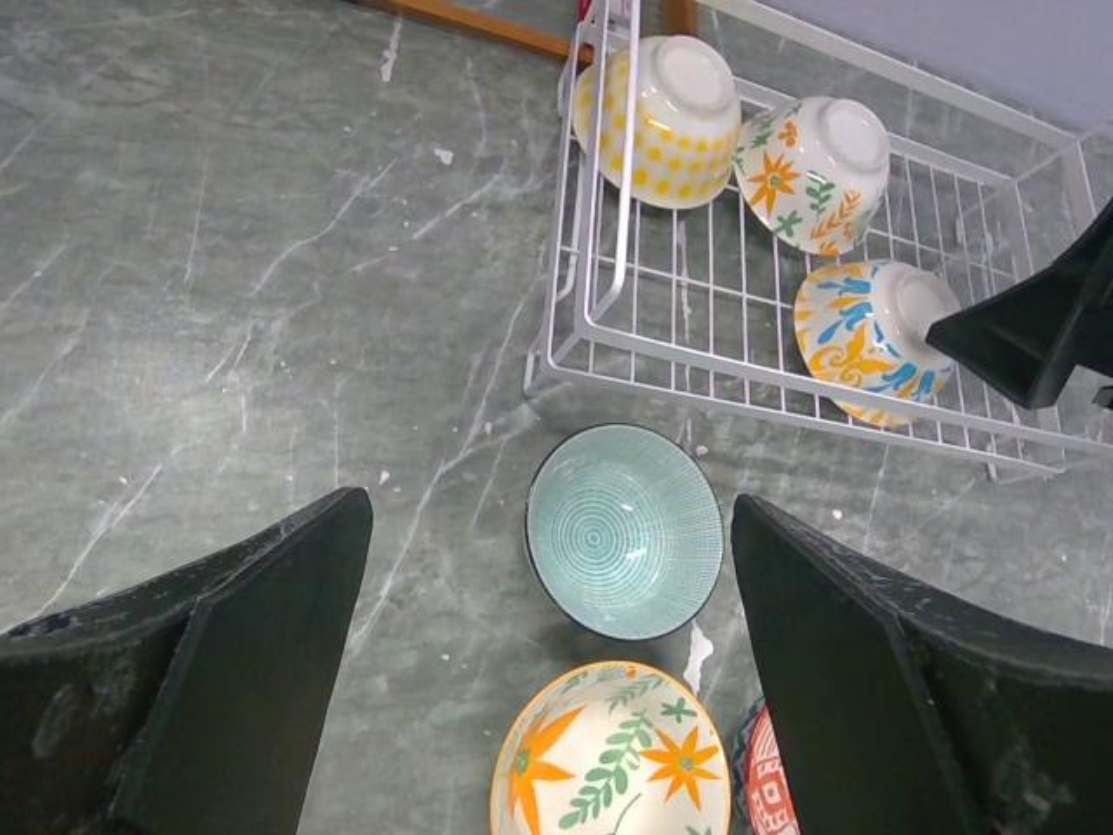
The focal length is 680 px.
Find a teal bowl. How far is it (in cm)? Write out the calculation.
Position in the image: (623, 522)
Endpoints: (624, 425), (624, 639)
Apparent size = 639 - 425 = 214 px
Real size ≈ 11.1 cm
Distance = focal length * real size / apparent size = 680 * 11.1 / 214 = 35.3 cm
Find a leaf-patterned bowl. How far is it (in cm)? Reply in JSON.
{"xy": [613, 752], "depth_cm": 36.2}
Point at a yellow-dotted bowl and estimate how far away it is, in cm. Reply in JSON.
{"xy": [689, 112], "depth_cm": 40.7}
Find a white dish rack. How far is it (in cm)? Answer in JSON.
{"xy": [666, 303], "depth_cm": 47.9}
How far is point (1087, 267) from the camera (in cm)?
29.9
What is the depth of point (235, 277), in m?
0.381
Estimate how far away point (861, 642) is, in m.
0.082
